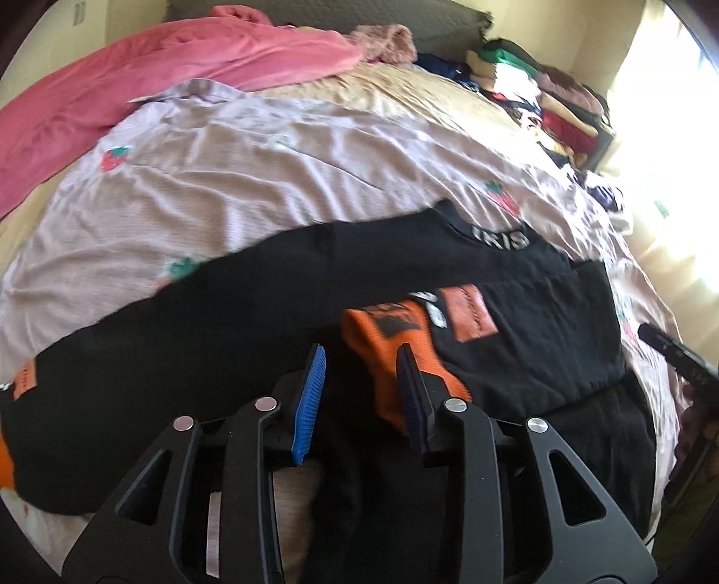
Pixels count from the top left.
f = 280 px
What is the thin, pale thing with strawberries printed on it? It is a bed sheet or blanket.
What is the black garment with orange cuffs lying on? It is lying on the pale cloth with the strawberry print, on the bed.
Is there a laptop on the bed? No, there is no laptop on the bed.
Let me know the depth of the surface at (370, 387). 15.1 cm
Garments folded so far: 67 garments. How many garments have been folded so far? 67 garments.
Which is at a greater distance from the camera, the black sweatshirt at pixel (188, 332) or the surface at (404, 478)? the black sweatshirt at pixel (188, 332)
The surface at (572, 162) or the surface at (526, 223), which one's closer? the surface at (526, 223)
